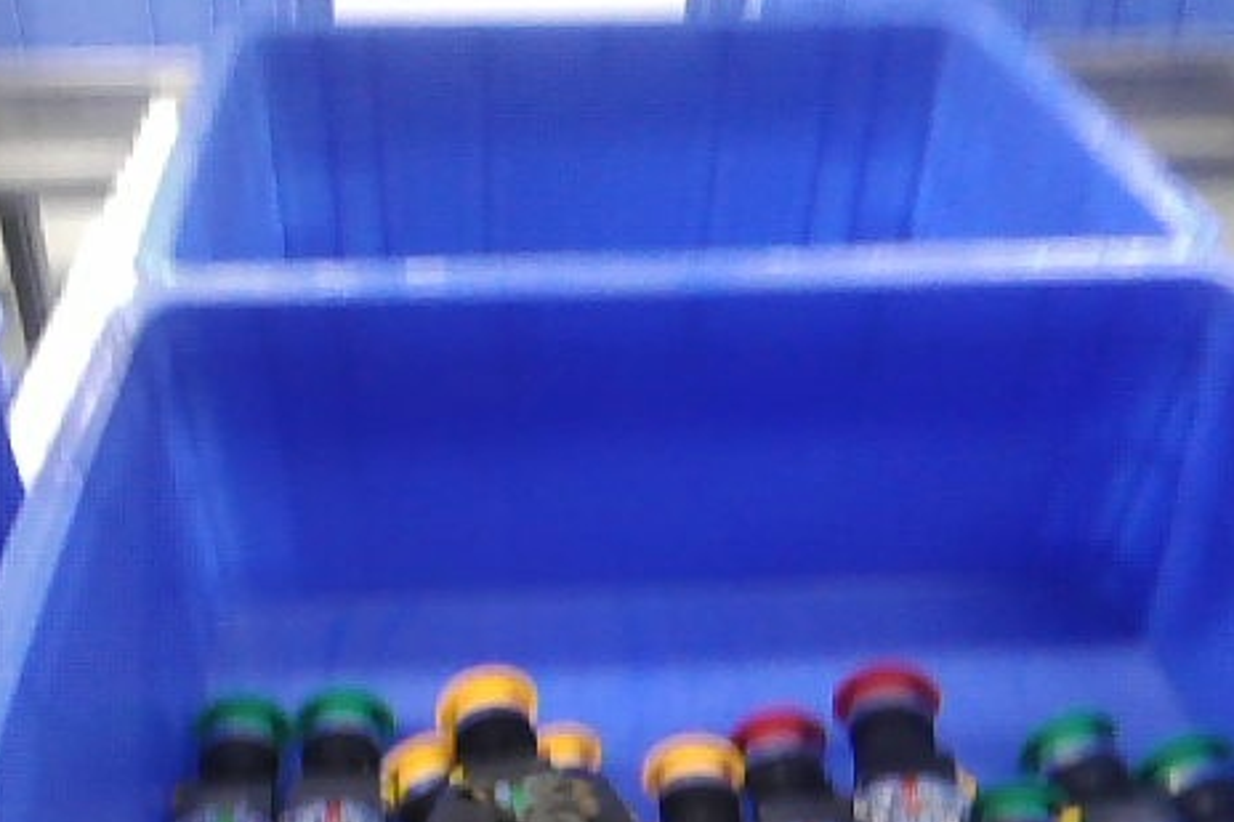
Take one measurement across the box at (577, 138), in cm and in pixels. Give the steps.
Actual span ≈ 42.6 cm
Opposite edges: (176, 153), (1111, 120)
Span in the image = √((1111 - 176)² + (153 - 120)²) = 936 px
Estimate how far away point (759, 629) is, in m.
0.57
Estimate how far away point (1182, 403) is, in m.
0.51
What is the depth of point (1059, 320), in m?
0.50
